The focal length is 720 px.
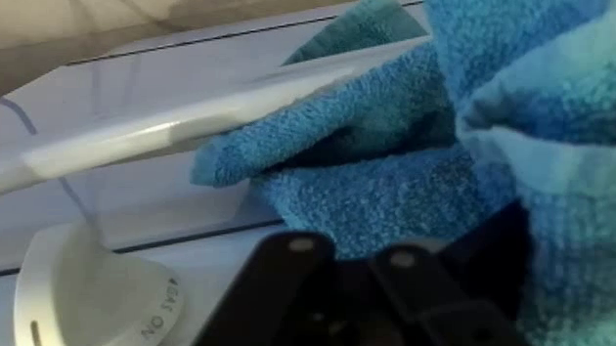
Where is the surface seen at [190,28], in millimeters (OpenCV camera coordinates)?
(-169, -212, 1079)

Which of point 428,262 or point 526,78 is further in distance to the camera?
point 526,78

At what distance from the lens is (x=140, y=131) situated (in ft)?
0.921

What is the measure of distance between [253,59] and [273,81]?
1.230 feet

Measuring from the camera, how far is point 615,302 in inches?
5.19

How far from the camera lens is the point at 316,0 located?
3.437ft

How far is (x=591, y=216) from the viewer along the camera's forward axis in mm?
127

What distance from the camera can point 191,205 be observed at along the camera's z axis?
30.4cm

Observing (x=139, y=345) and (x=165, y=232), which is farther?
(x=165, y=232)

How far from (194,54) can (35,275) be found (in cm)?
54.8

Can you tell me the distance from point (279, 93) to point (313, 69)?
15mm

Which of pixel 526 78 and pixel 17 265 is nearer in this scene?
pixel 526 78

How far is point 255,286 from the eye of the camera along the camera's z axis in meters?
0.116

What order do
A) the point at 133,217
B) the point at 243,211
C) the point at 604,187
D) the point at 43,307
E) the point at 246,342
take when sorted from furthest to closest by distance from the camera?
1. the point at 133,217
2. the point at 243,211
3. the point at 43,307
4. the point at 604,187
5. the point at 246,342

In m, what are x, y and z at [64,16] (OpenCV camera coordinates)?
(-0.344, -0.227, 1.088)

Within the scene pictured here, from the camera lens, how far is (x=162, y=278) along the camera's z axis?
22.1 centimetres

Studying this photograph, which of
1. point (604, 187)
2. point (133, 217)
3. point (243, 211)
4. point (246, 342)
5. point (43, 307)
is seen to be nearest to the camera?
point (246, 342)

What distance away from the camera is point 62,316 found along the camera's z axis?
0.635ft

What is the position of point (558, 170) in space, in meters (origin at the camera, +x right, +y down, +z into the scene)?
(0.047, 0.000, 0.129)

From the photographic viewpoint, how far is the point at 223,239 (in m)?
0.263

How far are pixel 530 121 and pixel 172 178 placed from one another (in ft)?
0.723

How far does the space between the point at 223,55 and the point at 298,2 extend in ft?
1.277

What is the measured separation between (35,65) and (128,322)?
0.997 meters
